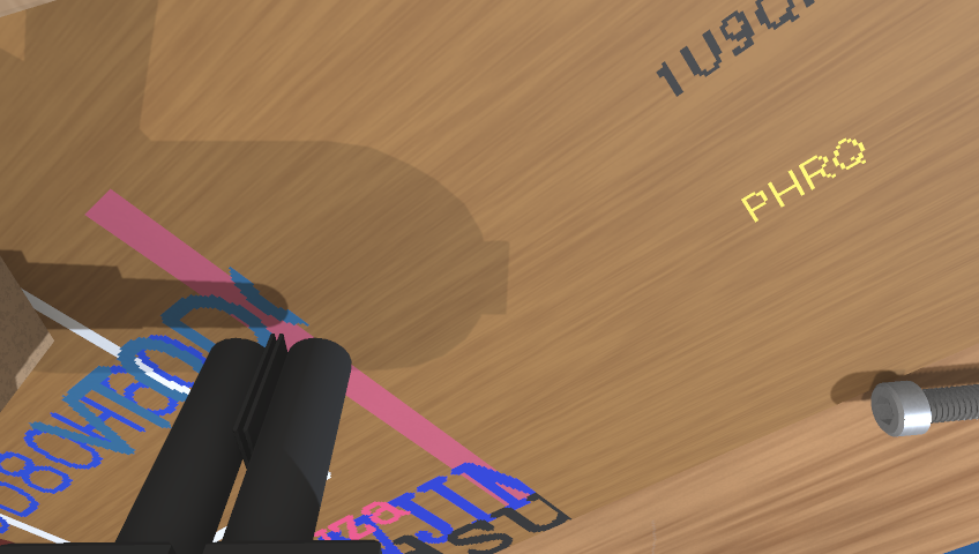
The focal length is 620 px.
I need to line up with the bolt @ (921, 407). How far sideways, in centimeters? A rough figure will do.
14 centimeters to the right.
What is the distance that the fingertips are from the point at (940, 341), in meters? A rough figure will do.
Approx. 0.14 meters.
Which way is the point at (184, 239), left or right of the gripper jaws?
Left.
